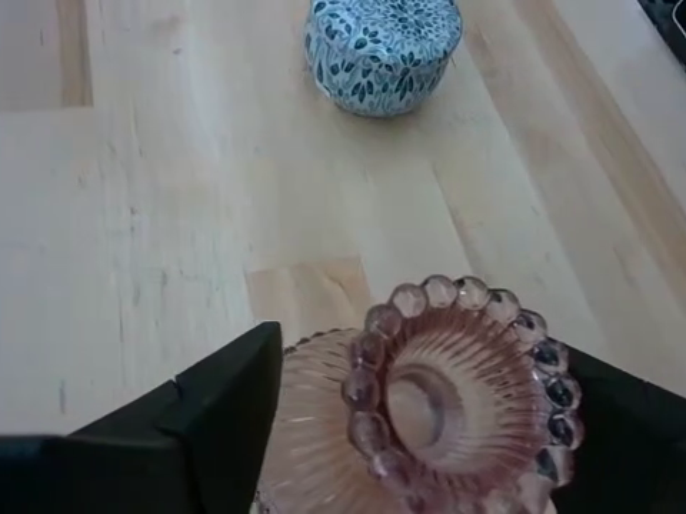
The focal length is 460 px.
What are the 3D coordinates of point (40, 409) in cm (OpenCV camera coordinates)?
(-8.9, 4.5, 13.6)

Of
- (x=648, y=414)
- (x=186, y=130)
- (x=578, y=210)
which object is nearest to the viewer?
(x=648, y=414)

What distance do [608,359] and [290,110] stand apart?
16.5 cm

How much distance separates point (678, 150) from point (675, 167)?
13mm

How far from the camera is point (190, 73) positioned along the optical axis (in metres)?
0.197

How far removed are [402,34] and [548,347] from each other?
0.139 meters

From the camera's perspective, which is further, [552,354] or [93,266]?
[93,266]

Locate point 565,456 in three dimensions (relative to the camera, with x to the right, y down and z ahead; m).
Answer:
(0.034, 0.030, 0.069)

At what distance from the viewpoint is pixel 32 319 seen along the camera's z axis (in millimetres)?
146

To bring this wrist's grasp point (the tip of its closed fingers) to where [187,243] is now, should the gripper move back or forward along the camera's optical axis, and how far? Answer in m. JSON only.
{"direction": "forward", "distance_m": 0.057}

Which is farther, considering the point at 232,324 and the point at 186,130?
the point at 186,130

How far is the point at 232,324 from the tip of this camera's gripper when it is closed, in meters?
0.069

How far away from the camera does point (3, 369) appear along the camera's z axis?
138 millimetres

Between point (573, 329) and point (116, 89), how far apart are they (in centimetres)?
20.7

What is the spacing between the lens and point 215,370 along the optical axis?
7.9cm

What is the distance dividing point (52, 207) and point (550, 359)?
16.4 cm

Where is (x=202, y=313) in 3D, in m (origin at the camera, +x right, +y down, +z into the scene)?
(-0.047, 0.019, 0.156)

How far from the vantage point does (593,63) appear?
25.5 centimetres

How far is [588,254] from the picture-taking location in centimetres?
19.9

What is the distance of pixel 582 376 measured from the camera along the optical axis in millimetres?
77

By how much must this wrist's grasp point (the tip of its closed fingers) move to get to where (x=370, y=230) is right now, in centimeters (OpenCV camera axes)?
(-0.1, -3.1, 7.3)

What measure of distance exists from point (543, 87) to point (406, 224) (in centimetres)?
12.0

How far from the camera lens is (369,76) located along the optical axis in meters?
0.178

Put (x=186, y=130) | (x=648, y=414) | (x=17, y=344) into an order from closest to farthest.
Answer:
(x=648, y=414)
(x=17, y=344)
(x=186, y=130)

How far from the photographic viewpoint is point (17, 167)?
6.50 inches

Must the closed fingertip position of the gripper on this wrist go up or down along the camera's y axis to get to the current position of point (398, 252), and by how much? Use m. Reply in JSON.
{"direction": "up", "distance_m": 0.022}

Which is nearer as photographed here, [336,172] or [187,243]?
[187,243]
